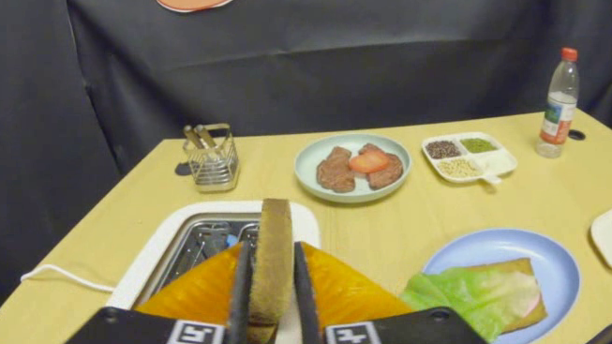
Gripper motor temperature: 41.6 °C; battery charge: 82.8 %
<question>At what distance from the camera does the surface at (75,218) appear? [cm] Leave out the unit.</question>
<answer>72.7</answer>
<question>How far does the white toaster located at (173,238) lie from the point of view of this shot? [cm] Leave out the unit.</question>
<answer>19.1</answer>
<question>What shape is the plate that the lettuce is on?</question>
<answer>Round</answer>
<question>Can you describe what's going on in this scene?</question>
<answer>A gripper with orange fingers is holding a slice of bread above a white appliance that looks like a toaster on a light wooden table. Around it are a plate of browned meat with a red slice on top, a blue plate with bread and lettuce, a divided dish, a small wire basket and a plastic bottle. A dark cloth hangs behind the table.</answer>
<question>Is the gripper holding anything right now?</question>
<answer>Yes, it is holding a slice of bread between its orange fingers.</answer>
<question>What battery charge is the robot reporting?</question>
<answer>82.8 %</answer>
<question>distance camera the surface at (540,101)
[cm] Leave out the unit.</question>
<answer>74.2</answer>
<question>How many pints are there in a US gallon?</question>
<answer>There are 8 US pints in a US gallon.</answer>
<question>Compare the depth of the wooden table located at (389,229) and the meat plate located at (309,169). Which is farther?</question>
<answer>meat plate</answer>
